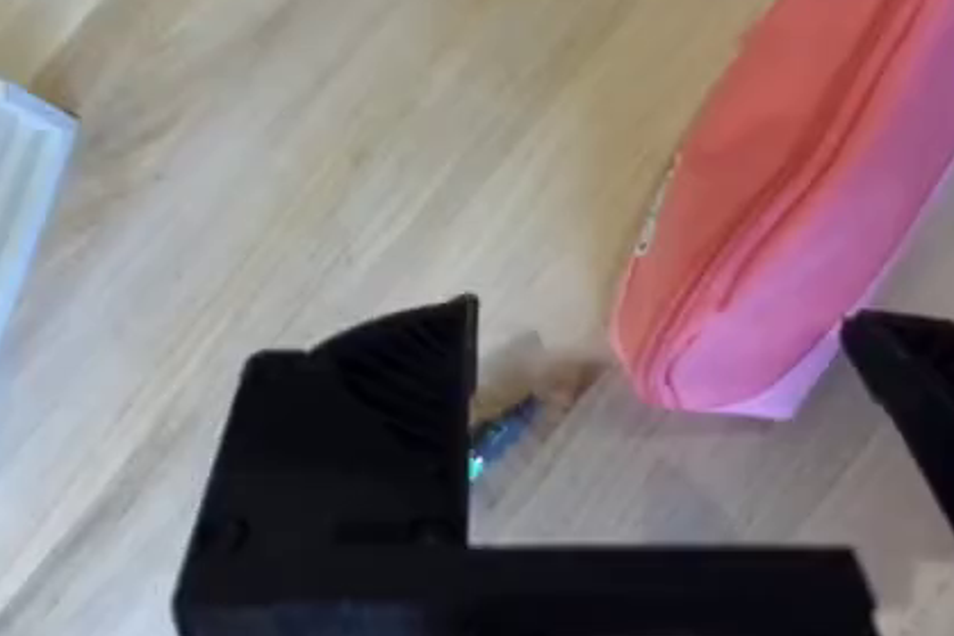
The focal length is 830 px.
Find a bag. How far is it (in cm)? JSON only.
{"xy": [848, 135], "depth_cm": 24.7}
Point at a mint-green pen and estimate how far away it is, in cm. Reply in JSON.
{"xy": [502, 436], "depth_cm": 32.7}
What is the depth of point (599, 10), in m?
0.37
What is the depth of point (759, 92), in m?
0.28
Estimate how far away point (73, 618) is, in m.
0.35
